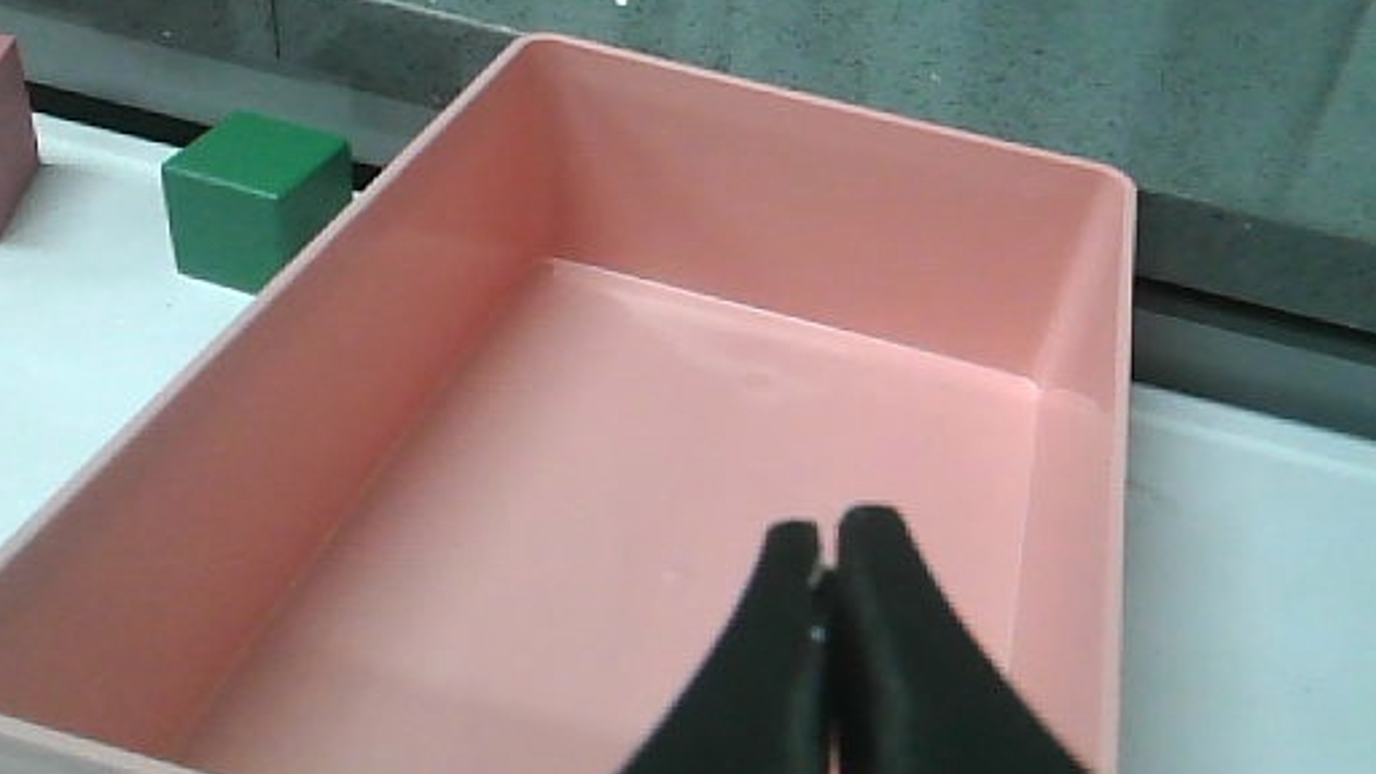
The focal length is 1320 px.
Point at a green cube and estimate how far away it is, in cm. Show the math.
Pixel: (251, 192)
Edges: (178, 259), (311, 130)
Size in the image = √((311 − 178)² + (259 − 130)²) = 185 px
Actual size ≈ 7.0 cm
Distance = focal length × actual size ÷ size in the image = 1320 × 7.0 ÷ 185 = 49.9 cm
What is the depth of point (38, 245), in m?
0.522
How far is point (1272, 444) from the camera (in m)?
0.545
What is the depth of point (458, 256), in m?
0.472
